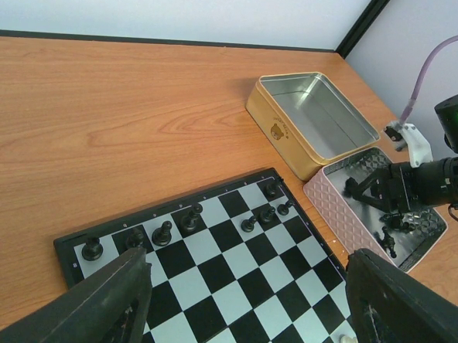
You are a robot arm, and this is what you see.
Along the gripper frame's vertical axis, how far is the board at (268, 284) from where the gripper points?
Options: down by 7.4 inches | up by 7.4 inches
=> down by 7.4 inches
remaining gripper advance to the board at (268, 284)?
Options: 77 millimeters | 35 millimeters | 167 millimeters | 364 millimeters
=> 167 millimeters
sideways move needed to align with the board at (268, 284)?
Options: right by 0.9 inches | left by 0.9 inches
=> right by 0.9 inches
